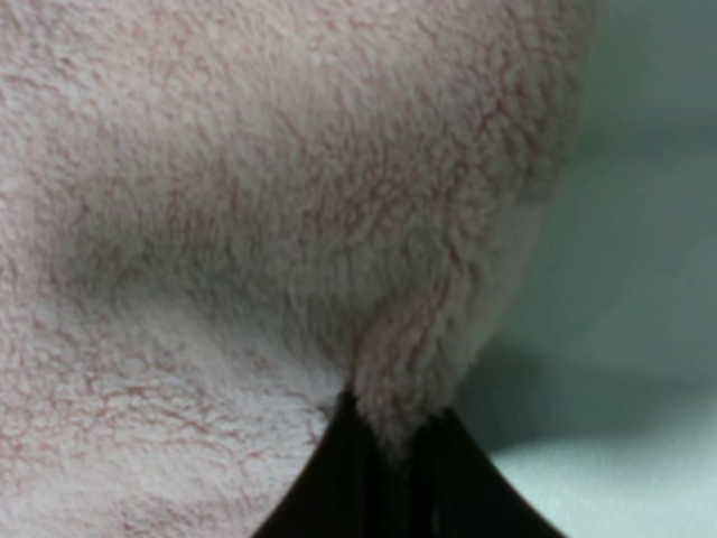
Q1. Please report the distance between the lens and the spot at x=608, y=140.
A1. I'd say 9.3 centimeters.

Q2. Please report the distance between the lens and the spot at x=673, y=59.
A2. I'd say 8.8 centimeters.

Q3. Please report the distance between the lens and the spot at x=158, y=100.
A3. I'd say 10.0 centimeters.

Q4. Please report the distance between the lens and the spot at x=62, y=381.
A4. I'd say 11.8 centimeters.

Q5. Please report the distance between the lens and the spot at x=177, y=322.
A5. I'd say 11.2 centimeters.

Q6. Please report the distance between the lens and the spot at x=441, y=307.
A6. I'd say 10.1 centimeters.

